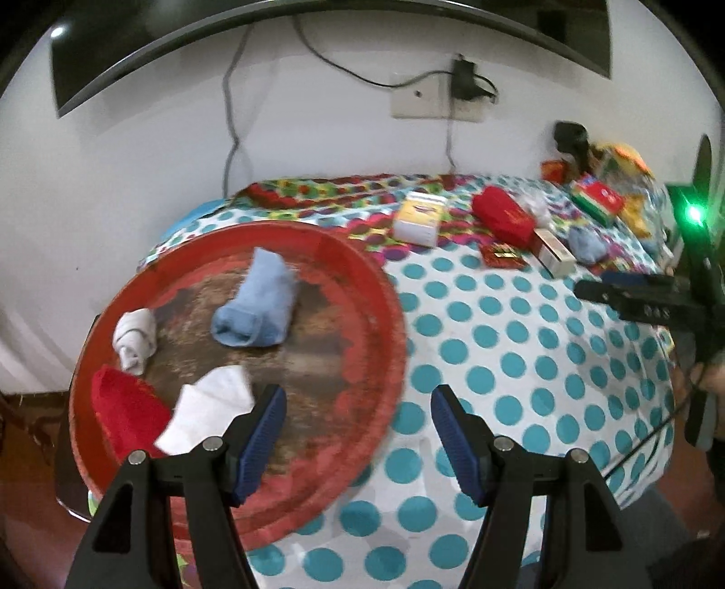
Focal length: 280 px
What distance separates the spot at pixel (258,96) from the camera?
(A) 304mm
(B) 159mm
A
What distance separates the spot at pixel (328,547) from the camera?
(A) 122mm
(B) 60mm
A
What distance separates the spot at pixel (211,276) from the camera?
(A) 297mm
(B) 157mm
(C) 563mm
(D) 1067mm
A
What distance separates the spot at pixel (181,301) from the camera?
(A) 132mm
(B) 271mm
B
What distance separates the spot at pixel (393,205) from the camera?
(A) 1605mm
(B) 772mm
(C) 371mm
C
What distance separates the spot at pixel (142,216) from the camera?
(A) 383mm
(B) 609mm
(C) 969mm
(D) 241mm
A
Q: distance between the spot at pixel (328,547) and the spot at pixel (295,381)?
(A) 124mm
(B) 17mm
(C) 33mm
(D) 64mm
A
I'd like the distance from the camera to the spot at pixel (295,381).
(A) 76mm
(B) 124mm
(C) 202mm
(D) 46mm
C
